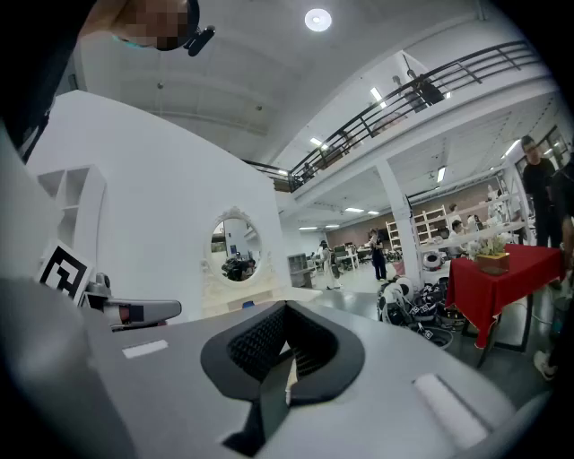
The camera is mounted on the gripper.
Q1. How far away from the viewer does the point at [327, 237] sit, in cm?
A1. approximately 588.8 cm

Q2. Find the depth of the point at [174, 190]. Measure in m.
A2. approximately 0.881 m

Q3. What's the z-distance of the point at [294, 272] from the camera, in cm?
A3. approximately 450.1 cm

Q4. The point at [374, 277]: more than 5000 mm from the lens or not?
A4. nope

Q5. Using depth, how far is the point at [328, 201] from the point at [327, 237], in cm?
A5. approximately 216.0 cm

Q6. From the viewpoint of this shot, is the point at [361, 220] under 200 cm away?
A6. nope

